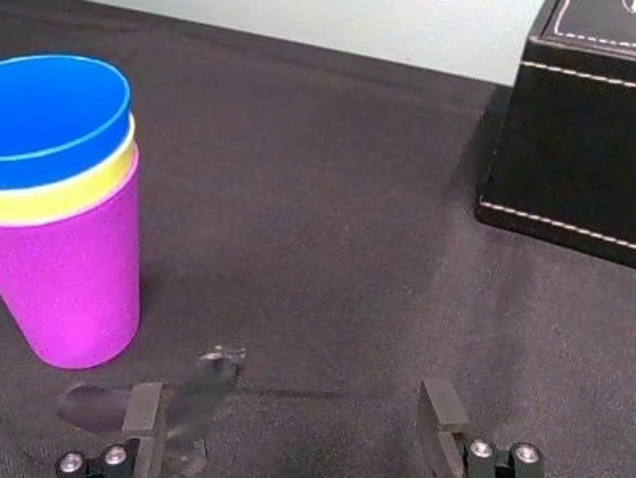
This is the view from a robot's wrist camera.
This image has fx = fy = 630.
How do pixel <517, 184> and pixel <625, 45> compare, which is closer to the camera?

Pixel <625, 45>

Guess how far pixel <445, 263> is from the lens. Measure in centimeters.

29.2 cm

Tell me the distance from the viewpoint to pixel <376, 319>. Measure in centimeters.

26.4 cm

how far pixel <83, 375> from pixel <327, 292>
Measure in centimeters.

10.5 cm

